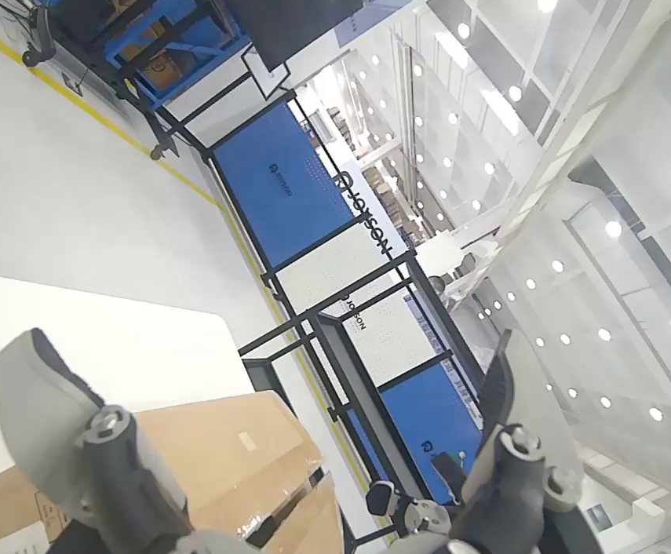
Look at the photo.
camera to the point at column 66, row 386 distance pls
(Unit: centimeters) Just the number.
8.1
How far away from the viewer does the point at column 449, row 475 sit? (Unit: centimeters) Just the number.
52.2
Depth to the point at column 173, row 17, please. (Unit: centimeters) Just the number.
257.6
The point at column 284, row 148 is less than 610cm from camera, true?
yes
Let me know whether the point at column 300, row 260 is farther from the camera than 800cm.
no
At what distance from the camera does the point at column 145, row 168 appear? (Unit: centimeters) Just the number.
242.7
